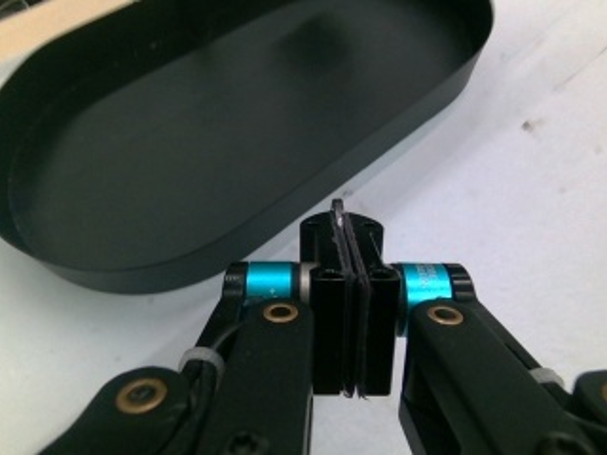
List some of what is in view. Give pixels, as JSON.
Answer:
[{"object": "small thin metal clip", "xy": [338, 217]}]

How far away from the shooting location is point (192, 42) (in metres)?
0.26

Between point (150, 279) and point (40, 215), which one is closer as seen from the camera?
point (150, 279)

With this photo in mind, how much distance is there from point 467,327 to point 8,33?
14.30 inches

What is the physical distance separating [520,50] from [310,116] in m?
0.15

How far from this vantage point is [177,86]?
0.804 feet

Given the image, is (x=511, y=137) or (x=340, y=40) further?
(x=340, y=40)

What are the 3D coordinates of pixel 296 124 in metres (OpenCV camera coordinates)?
(-0.004, -0.058, 0.233)

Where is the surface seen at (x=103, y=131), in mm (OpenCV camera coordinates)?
(-111, -53, 227)

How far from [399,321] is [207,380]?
4.0cm

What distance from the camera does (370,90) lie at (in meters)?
0.25

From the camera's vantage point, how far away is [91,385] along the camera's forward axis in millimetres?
167

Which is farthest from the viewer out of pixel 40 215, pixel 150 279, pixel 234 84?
pixel 234 84

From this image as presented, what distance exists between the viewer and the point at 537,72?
25.6 centimetres

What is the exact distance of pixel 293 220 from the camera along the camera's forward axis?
20.1cm

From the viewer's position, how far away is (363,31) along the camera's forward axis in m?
0.27

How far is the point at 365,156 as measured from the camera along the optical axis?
0.675ft

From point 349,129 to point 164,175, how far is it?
104mm
